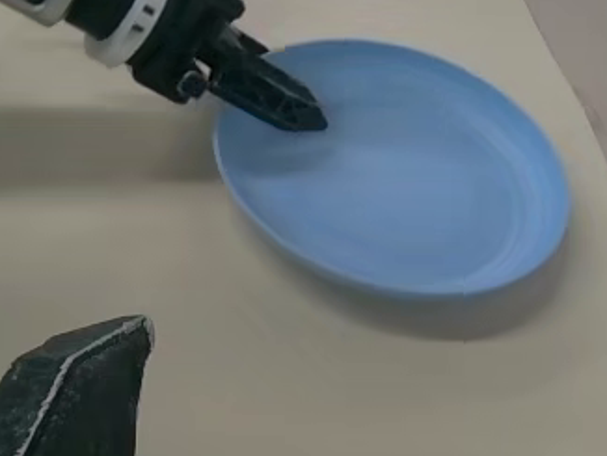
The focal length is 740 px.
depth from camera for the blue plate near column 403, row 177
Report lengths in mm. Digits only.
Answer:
402
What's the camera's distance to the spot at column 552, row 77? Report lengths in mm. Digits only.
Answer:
513
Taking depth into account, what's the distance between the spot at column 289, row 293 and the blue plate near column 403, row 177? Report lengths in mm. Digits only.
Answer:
106
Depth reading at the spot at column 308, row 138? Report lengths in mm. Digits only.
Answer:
406
